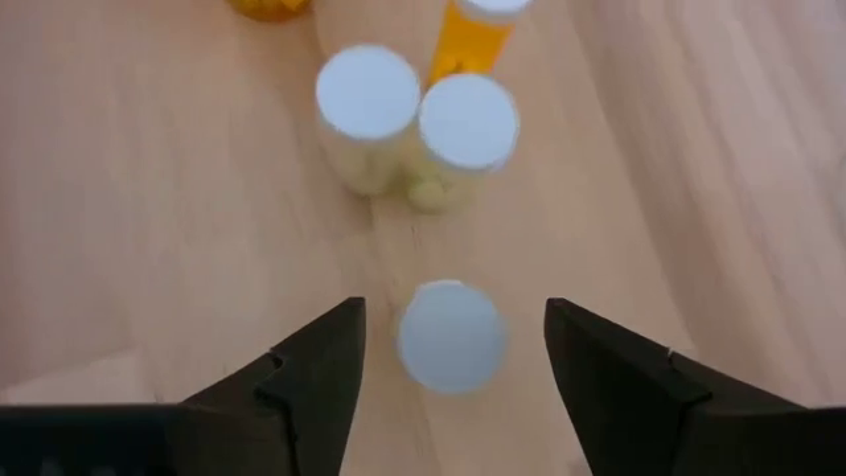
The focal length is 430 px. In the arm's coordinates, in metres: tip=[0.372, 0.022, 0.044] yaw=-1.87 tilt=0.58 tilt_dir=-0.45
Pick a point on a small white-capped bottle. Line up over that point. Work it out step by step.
Small white-capped bottle: pixel (454, 335)
Spot straight below the gripper: (461, 313)
Error right in the picture ~ -0.003 m
Error up in the picture ~ -0.005 m
Picture right, in the arm's axes = (cos(yaw), sin(yaw)) = (cos(-1.87), sin(-1.87)) = (-0.295, -0.956)
Picture up, in the arm's axes = (-sin(yaw), cos(yaw)) = (0.956, -0.295)
Move = error right * picture right + error up * picture up = -0.003 * (-0.295, -0.956) + (-0.005) * (0.956, -0.295) = (-0.004, 0.004) m
Target = tip + move = (0.372, 0.022) + (-0.004, 0.004) = (0.368, 0.026) m
Length of the move = sqrt((-0.004)**2 + 0.004**2) = 0.006 m
Already lined up (within 0.02 m)? 0.006 < 0.02, so yes
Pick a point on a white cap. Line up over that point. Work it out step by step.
White cap: pixel (368, 83)
Spot straight below the gripper: (461, 313)
Error right in the picture ~ -0.024 m
Error up in the picture ~ 0.058 m
Picture right, in the arm's axes = (cos(yaw), sin(yaw)) = (cos(-1.87), sin(-1.87)) = (-0.295, -0.956)
Picture up, in the arm's axes = (-sin(yaw), cos(yaw)) = (0.956, -0.295)
Move = error right * picture right + error up * picture up = -0.024 * (-0.295, -0.956) + 0.058 * (0.956, -0.295) = (0.063, 0.006) m
Target = tip + move = (0.372, 0.022) + (0.063, 0.006) = (0.435, 0.028) m
Length of the move = sqrt(0.063**2 + 0.006**2) = 0.063 m
Already lined up (within 0.02 m)? 0.063 >= 0.02, so no
